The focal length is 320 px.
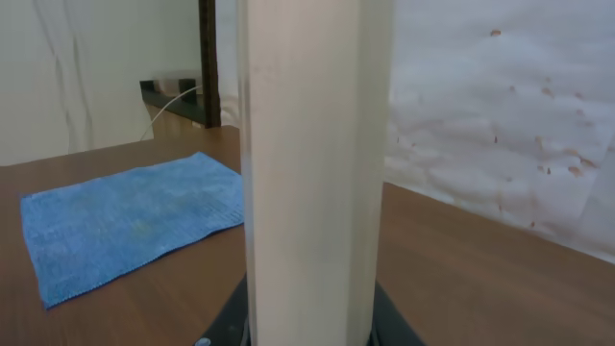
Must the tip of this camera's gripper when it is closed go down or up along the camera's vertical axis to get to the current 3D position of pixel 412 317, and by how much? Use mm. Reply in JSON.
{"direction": "down", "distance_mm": 102}

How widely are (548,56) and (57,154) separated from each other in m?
1.714

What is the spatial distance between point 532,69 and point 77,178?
2.444 ft

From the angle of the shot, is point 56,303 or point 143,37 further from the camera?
point 143,37

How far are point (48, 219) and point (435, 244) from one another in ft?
1.748

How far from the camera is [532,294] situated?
1.052 ft

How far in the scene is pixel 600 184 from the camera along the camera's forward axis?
36.6cm

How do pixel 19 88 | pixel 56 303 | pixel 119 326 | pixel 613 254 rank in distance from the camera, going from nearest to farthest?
pixel 119 326
pixel 56 303
pixel 613 254
pixel 19 88

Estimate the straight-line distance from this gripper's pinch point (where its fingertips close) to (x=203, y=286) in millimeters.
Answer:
265

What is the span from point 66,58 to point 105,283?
140.3cm

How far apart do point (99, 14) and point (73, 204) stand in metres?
1.270

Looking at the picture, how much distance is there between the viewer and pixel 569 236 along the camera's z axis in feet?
1.303

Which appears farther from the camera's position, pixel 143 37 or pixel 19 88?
pixel 143 37

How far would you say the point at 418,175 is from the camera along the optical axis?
53.1 cm

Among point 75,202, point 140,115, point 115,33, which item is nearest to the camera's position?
point 75,202

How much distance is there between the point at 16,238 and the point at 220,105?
2.101 feet

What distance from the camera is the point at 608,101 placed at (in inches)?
13.64

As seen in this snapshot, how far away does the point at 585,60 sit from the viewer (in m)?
0.353

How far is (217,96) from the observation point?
0.954 metres

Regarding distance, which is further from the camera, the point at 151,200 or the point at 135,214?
the point at 151,200

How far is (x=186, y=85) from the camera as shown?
4.698 feet

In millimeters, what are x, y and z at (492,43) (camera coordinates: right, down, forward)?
(248, -174, 413)

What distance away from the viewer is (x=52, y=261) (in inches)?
14.13

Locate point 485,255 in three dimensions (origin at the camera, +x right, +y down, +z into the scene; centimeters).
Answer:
(21.9, 9.7, 38.0)

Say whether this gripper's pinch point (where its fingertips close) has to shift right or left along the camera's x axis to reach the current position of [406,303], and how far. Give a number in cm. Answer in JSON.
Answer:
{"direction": "right", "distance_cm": 10.0}

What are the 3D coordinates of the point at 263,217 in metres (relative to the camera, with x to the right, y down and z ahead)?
(-0.007, 0.007, 0.056)

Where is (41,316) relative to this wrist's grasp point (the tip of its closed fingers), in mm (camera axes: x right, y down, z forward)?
(-245, 101, 190)
